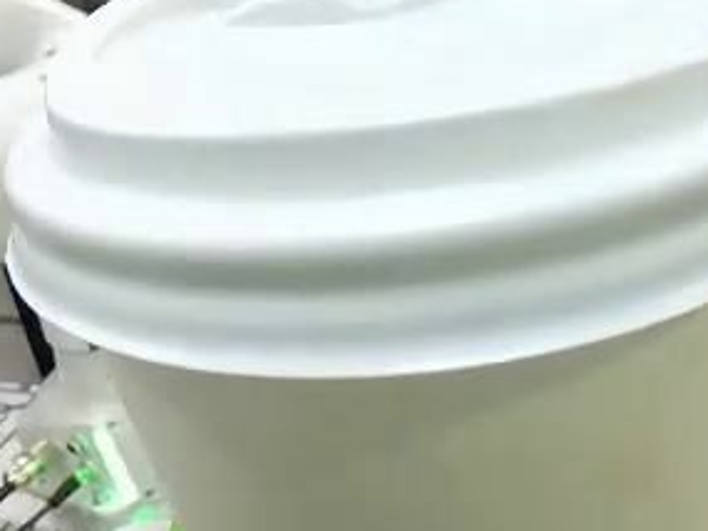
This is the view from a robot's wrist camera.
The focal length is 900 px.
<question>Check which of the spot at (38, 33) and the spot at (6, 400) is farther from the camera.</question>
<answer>spot at (6, 400)</answer>
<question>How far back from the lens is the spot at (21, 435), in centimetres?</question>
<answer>82.0</answer>
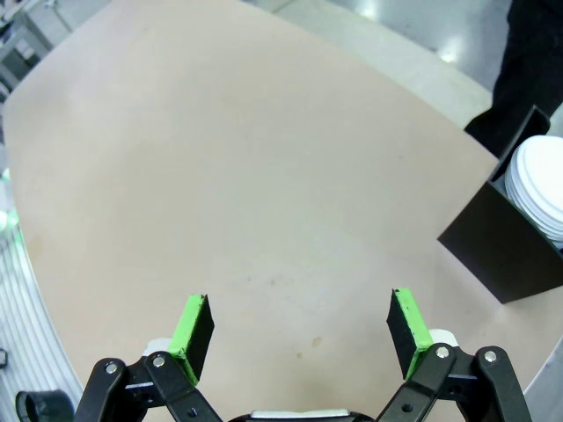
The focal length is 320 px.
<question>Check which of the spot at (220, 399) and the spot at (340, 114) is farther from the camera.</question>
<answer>spot at (340, 114)</answer>
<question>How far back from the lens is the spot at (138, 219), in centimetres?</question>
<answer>39.6</answer>
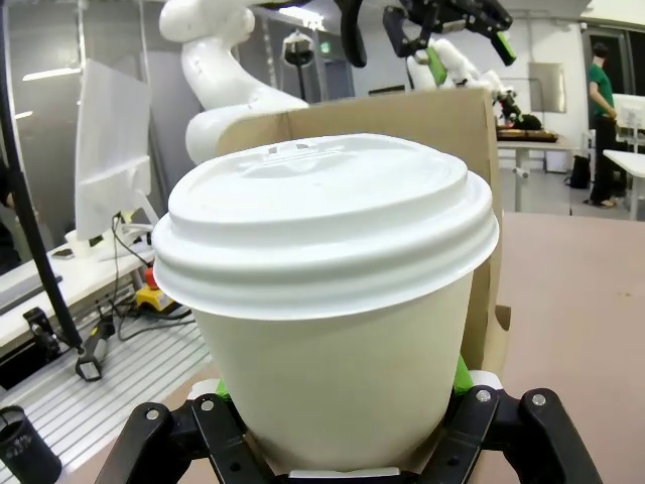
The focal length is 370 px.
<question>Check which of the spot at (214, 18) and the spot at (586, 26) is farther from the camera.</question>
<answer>spot at (586, 26)</answer>
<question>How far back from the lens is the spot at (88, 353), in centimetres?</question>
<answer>54.9</answer>
